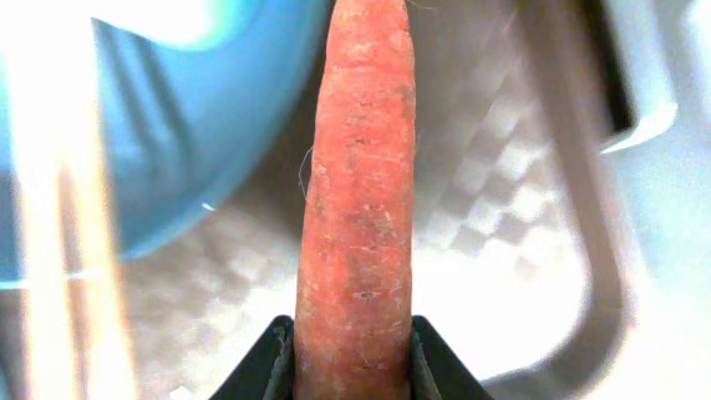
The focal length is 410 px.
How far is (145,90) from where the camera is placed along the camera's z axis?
0.16 m

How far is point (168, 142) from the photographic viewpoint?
16.0 cm

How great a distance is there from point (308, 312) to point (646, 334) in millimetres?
147

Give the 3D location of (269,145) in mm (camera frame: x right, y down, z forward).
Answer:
(-35, -22, 164)

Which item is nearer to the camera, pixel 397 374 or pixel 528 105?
pixel 397 374

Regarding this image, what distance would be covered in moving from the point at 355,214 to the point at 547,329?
4.95 inches

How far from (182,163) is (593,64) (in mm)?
158

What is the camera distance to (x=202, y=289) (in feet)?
0.55

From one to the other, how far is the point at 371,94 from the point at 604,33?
0.11 m

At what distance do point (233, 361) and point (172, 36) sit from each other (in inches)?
5.35

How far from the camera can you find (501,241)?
0.540 feet

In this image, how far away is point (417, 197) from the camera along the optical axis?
16.4cm

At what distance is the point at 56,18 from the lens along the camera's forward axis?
0.518ft

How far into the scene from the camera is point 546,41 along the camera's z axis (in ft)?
0.50

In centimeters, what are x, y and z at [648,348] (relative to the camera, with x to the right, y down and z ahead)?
(11.5, 5.8, 16.1)

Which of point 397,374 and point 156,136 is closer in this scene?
point 397,374

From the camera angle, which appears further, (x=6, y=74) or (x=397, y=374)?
(x=6, y=74)

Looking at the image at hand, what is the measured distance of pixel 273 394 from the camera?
2.57 inches

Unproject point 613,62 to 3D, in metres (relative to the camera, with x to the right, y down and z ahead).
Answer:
(0.091, -0.048, 0.144)

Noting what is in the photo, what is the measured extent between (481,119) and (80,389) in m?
0.20

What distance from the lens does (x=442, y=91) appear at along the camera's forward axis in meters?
0.16
